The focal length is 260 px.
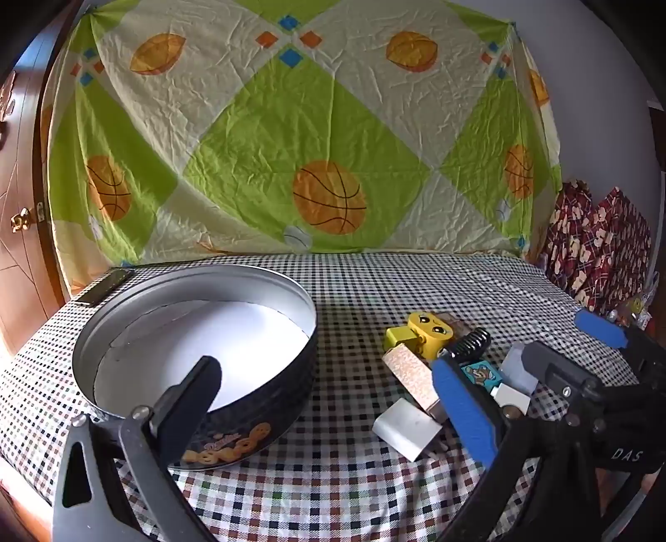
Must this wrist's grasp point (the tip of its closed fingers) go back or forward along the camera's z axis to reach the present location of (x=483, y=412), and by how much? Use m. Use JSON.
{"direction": "back", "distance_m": 0.066}

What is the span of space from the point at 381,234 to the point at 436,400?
1.444ft

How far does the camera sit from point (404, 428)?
0.17m

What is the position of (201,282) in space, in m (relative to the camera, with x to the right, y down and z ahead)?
(-0.184, -0.005, 0.347)

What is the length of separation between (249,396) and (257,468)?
71 mm

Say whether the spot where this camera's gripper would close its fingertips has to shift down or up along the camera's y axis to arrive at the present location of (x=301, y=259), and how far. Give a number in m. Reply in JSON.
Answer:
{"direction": "up", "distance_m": 0.089}

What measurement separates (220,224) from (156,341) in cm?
31.2

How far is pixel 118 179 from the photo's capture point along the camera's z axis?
38.7 cm

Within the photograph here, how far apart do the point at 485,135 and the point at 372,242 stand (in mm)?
422

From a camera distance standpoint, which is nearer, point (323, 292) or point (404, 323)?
point (404, 323)

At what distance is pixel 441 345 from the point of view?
258 mm

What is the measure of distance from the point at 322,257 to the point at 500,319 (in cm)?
38.5

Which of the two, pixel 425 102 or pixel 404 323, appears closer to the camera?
pixel 404 323

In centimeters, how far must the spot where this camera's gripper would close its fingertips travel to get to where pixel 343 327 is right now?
20.1

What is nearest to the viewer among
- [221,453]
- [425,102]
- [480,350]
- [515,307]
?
[221,453]

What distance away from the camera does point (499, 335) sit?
0.994 feet

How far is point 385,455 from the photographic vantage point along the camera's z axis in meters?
0.17

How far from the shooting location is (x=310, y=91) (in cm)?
39.1

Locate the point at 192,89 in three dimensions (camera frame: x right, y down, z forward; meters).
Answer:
(-0.266, -0.390, 0.341)

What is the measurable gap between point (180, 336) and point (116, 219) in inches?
15.04

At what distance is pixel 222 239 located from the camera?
1.718 feet

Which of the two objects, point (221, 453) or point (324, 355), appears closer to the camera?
point (221, 453)

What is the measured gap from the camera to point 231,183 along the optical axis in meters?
0.46

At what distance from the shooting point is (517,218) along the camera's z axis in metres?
0.56

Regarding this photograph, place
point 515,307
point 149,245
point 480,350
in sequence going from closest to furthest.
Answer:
1. point 480,350
2. point 515,307
3. point 149,245

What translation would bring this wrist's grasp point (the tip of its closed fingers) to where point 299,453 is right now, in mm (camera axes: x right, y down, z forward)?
(-21, 98, 38)

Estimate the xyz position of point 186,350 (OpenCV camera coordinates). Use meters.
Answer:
(-0.166, 0.077, 0.264)
